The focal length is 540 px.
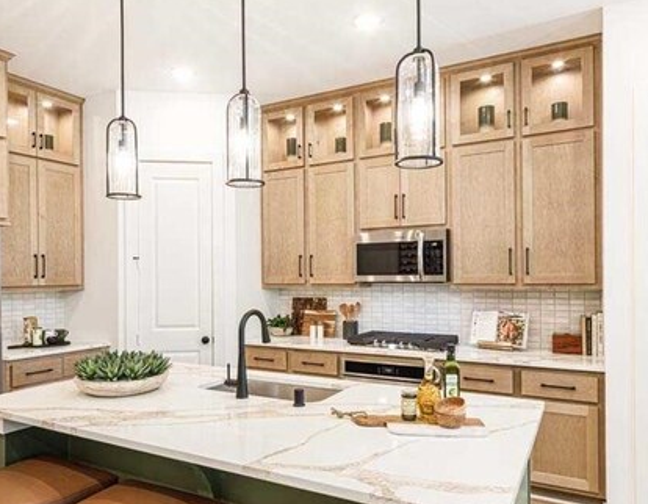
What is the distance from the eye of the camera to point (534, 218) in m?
3.63

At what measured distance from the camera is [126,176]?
241cm

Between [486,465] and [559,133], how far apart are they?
9.07 ft

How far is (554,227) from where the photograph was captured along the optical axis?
356 centimetres

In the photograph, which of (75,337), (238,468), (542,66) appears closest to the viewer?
(238,468)

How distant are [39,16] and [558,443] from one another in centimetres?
400

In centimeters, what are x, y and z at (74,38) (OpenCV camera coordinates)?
(-159, -135, 354)

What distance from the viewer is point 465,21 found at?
3380mm

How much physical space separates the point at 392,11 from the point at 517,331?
2.23 m

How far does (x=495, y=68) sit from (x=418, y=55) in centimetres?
238

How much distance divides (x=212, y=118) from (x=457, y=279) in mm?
2405

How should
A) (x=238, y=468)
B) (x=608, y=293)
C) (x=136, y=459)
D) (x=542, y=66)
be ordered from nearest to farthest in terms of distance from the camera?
(x=238, y=468) < (x=136, y=459) < (x=608, y=293) < (x=542, y=66)

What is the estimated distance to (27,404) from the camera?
207cm

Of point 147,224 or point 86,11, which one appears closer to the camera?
point 86,11

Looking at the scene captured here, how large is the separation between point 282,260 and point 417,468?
3331 millimetres

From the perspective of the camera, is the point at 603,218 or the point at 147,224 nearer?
the point at 603,218

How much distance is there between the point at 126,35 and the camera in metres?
3.52

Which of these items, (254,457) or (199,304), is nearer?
(254,457)

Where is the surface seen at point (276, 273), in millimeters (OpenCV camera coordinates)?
(-416, 194, 4651)

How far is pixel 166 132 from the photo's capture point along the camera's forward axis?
4495 mm

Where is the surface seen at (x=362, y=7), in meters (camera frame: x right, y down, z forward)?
(0.21, -1.37, 3.20)

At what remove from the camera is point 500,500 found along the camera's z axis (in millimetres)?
1197

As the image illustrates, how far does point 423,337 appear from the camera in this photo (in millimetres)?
4116
